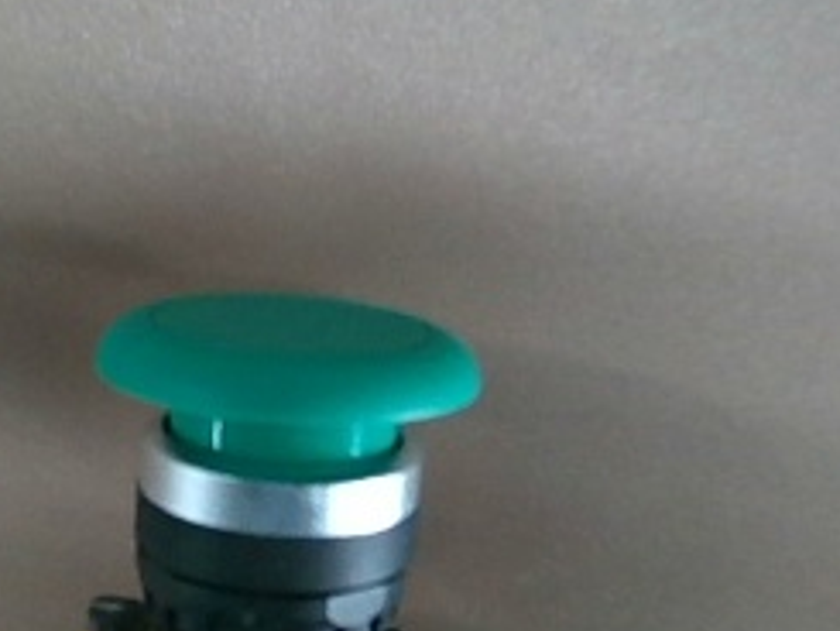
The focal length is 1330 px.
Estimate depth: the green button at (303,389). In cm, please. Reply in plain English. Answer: Around 13.5 cm.
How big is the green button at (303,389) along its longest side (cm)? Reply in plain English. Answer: That's around 4.0 cm.
